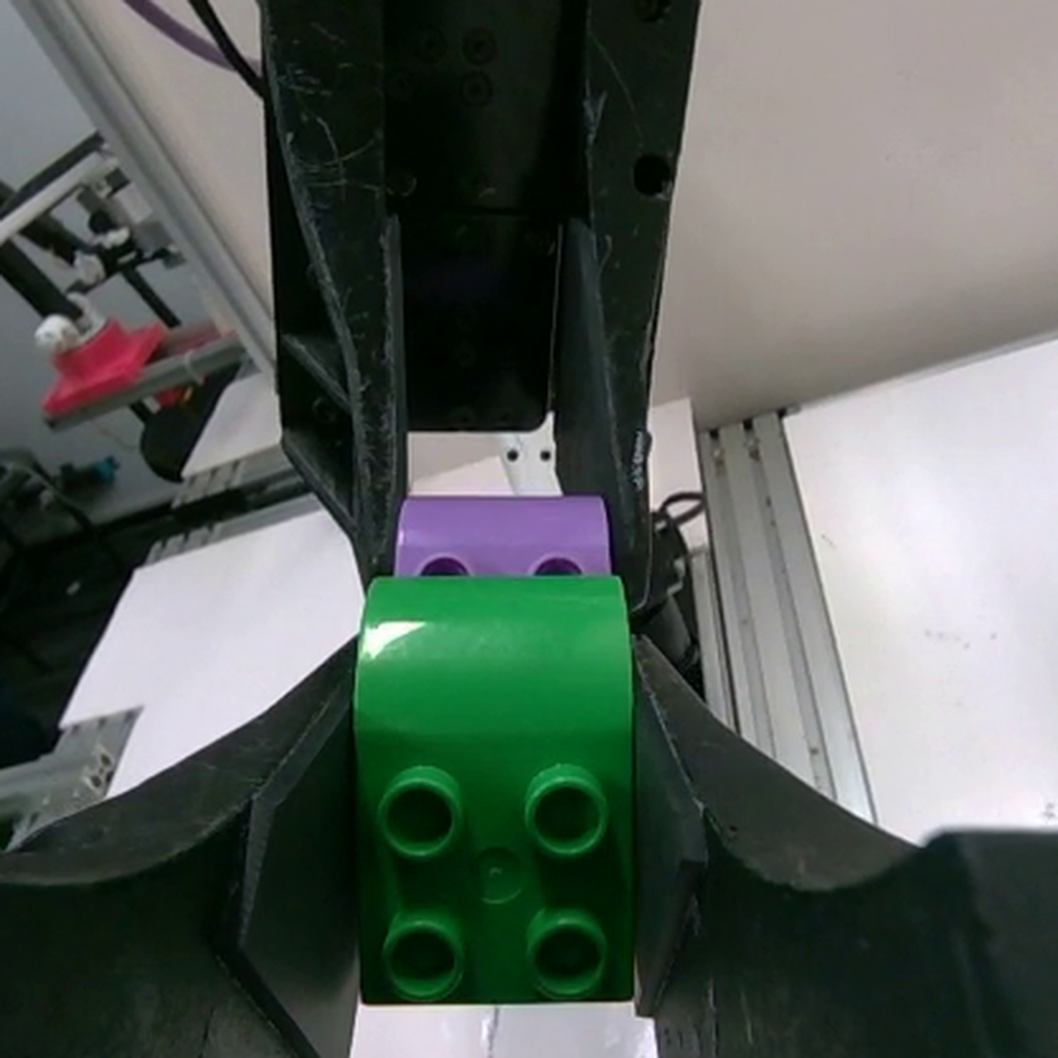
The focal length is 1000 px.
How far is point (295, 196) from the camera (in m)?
0.171
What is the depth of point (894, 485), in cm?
70.6
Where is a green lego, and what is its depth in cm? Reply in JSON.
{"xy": [496, 683], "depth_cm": 11.3}
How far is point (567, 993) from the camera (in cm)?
11.0
